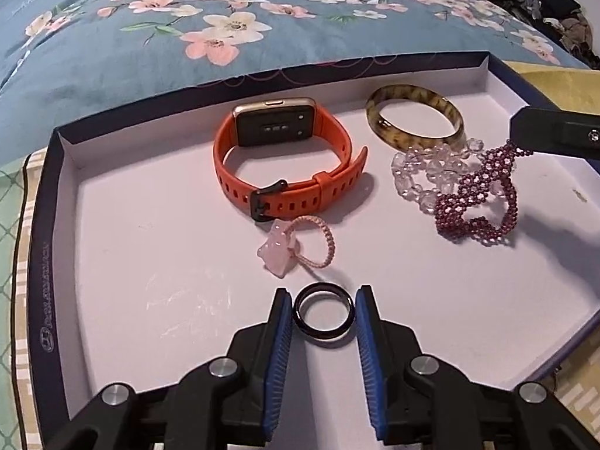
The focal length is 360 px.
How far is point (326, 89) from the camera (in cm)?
20.7
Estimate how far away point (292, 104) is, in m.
0.177
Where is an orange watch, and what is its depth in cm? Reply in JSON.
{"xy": [284, 120], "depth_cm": 18.0}
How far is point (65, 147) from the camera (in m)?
0.153
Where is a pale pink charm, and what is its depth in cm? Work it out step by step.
Pixel: (277, 249)
Edges: (267, 269), (290, 229)
Span in pixels = sqrt((290 - 267)^2 + (269 - 229)^2) = 46 px
Physical span ≈ 1.9 cm
Distance from the camera = focal length * physical span / span in pixels = 360 * 1.9 / 46 = 14.9 cm
